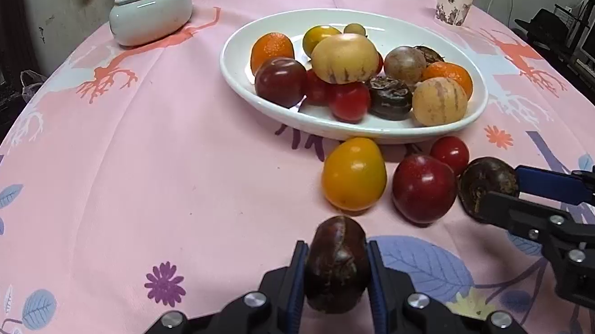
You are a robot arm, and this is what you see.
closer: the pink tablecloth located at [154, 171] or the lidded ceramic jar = The pink tablecloth
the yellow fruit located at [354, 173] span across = 3.7 centimetres
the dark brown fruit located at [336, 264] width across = 2.5 centimetres
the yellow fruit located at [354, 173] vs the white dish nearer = The yellow fruit
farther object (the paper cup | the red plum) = The paper cup
